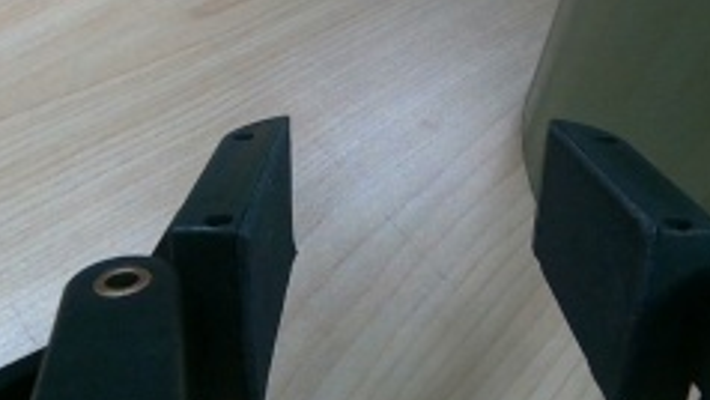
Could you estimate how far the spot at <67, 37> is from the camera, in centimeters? 21.9 centimeters from the camera.
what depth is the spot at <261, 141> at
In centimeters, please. Depth: 10.2 centimeters.
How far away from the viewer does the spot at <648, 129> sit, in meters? Somewhere near 0.138 meters.
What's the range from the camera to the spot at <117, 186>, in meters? 0.194 meters.
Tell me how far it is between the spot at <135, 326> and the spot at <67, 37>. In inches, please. My estimate is 7.3 inches.
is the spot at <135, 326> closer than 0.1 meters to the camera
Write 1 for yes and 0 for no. 1
